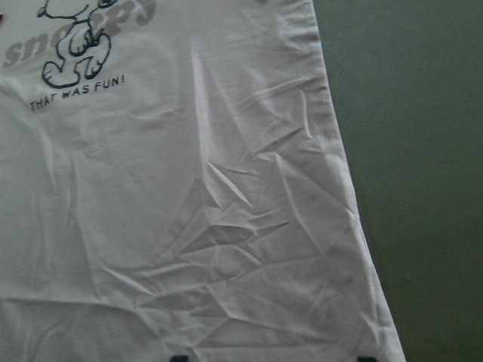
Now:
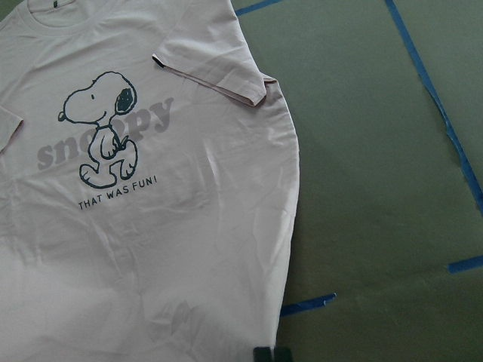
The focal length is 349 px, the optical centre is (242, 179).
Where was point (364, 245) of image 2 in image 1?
[467, 288]
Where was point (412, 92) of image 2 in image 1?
out of view
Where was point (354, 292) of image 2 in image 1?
out of view
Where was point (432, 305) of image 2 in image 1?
out of view
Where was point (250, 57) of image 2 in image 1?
out of view
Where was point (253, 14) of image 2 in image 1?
out of view
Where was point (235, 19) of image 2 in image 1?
out of view
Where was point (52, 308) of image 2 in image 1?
out of view
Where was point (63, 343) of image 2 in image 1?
out of view
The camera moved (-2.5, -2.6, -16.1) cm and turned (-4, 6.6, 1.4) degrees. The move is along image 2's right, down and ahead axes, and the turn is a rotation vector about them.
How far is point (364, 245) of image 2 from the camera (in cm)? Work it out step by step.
In image 1: (467, 288)
Lens distortion: small
Without the rotation = (467, 288) rotated by (4, -6.6, -1.4) degrees = (413, 251)
Parallax in x = 413 − 364 = 49 px
Pixels from centre = 413 − 242 = 171 px
Depth = (focal length × move right − pixels from centre × move ahead) / parallax = (349 × (-2.5) − 171 × (-16.1)) / 49 = (-872.5 − (-2753.1)) / 49 = 1880.6 / 49 = 38.4 cm
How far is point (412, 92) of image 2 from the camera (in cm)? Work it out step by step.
In image 1: out of view, so can't triangulate
Depth ≈ 42.2 cm
